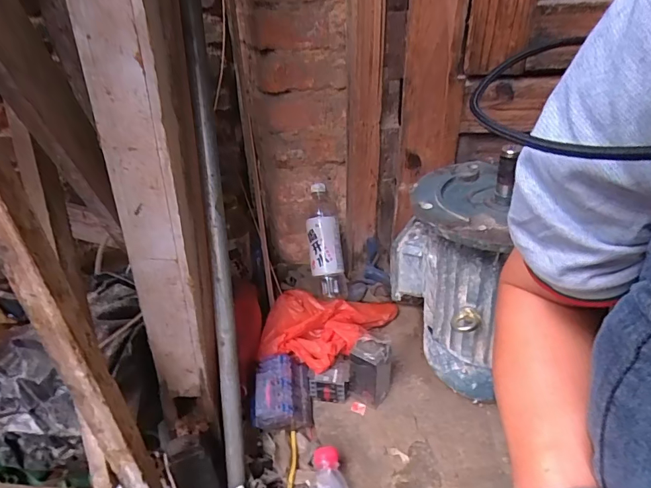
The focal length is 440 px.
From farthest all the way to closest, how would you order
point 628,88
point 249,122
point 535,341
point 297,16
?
point 249,122 → point 297,16 → point 535,341 → point 628,88

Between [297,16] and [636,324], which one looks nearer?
[636,324]

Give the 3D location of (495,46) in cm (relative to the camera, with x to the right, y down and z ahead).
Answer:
(23.0, -26.7, 58.9)

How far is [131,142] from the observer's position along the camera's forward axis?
1.346 ft

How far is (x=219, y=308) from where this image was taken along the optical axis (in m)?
0.570

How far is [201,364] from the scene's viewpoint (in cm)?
56.0

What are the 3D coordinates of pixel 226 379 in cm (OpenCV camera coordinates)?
(-13.2, 18.1, 58.2)

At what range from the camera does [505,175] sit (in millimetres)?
547

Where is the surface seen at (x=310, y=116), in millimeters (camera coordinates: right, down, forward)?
(-27, -233, 799)

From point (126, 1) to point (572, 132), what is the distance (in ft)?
1.157

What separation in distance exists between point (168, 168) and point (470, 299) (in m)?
0.397

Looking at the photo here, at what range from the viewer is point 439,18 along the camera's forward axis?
23.07 inches

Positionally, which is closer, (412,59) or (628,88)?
(628,88)

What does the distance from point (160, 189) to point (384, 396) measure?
0.468m

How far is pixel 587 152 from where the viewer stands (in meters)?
0.177

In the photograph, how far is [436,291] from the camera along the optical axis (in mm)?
618

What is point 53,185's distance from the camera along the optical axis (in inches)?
17.90

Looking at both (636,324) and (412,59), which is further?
(412,59)

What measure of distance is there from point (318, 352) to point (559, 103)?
1.810ft

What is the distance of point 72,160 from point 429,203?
0.409 m

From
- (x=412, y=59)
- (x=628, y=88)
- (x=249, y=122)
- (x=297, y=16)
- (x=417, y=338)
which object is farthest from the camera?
(x=249, y=122)

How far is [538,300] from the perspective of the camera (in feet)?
1.145

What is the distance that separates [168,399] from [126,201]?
0.282 m
